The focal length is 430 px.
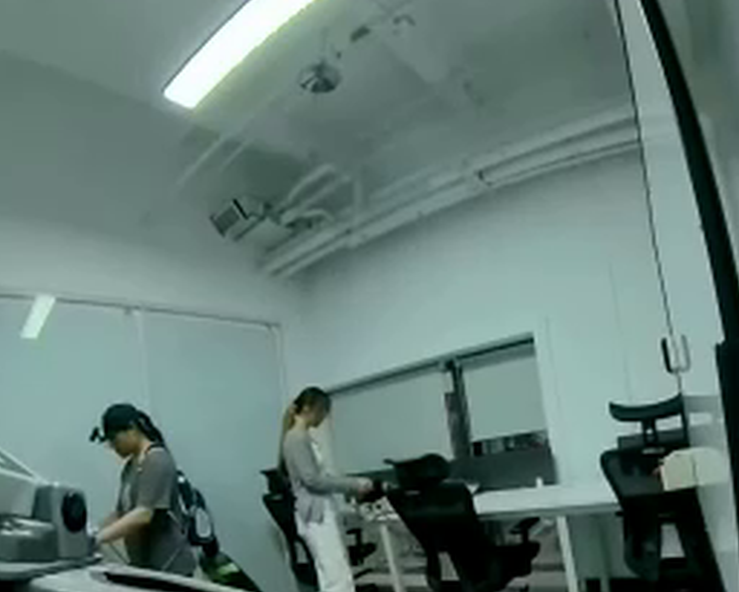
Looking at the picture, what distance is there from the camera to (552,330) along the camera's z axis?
8.903 ft

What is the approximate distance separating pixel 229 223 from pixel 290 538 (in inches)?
101.14

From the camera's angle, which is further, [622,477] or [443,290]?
[443,290]

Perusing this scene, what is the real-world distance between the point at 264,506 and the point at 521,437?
2119 mm

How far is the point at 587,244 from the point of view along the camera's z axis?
8.903ft

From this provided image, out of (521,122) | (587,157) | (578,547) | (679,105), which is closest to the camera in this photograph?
(679,105)

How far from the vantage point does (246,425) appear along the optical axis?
11.948 ft

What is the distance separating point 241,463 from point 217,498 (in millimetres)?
329

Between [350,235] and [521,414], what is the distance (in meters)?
1.94

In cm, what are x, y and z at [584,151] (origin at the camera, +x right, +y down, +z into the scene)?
(126.8, -99.5, 264.2)

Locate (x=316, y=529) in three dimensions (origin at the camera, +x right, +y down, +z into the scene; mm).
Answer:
(-387, 1288, 2401)

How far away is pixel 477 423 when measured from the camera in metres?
3.06

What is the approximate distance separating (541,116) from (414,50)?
105.2 cm

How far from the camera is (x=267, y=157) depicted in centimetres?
403.4

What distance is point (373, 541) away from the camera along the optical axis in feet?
10.85

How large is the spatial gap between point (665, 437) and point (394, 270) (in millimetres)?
2676

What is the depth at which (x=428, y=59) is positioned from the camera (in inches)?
120.64

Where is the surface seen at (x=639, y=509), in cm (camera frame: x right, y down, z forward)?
(107.5, 86.3, 141.4)

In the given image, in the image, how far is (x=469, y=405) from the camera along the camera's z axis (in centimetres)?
313.7

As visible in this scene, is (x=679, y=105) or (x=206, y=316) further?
(x=206, y=316)

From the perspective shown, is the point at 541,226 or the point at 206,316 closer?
the point at 541,226

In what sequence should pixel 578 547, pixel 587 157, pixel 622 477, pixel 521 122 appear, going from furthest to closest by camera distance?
pixel 521 122
pixel 587 157
pixel 578 547
pixel 622 477

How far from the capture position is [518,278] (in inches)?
117.60
